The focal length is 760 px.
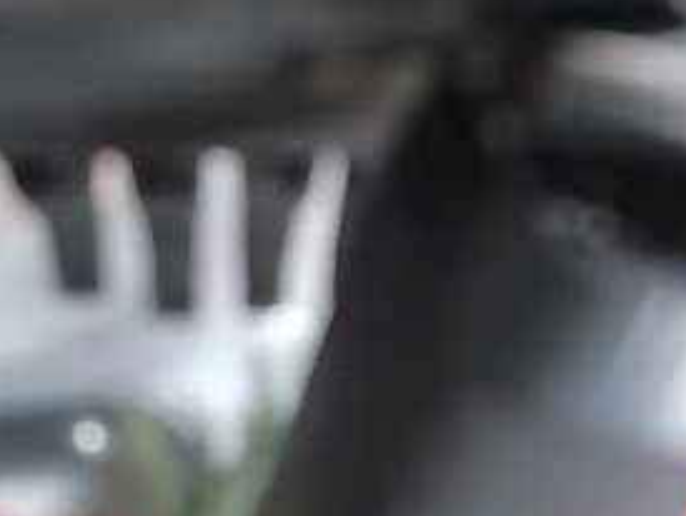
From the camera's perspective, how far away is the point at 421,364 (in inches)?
1.91

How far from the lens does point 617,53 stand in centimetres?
5.1

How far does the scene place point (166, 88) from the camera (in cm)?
6.5

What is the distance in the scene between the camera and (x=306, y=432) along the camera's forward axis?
0.062 m

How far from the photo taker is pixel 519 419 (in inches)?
1.69

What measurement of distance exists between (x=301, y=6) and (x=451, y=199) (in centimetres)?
1.5

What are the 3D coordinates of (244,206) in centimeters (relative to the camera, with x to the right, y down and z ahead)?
(-1.9, -1.0, 14.8)

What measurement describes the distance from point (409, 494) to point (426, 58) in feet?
0.099

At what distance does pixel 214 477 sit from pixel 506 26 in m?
0.113

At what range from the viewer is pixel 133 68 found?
6.1cm

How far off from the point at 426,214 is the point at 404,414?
13 mm

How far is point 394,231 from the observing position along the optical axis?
2.10 inches

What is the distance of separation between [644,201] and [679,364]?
11 mm

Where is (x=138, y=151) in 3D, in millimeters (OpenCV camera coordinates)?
(-21, -11, 77)

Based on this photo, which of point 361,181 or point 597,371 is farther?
point 361,181

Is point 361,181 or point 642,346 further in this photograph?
point 361,181

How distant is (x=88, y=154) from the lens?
0.259ft

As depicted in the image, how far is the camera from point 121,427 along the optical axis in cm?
14.5

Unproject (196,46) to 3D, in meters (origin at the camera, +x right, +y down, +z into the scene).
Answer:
(-0.011, -0.015, 0.058)
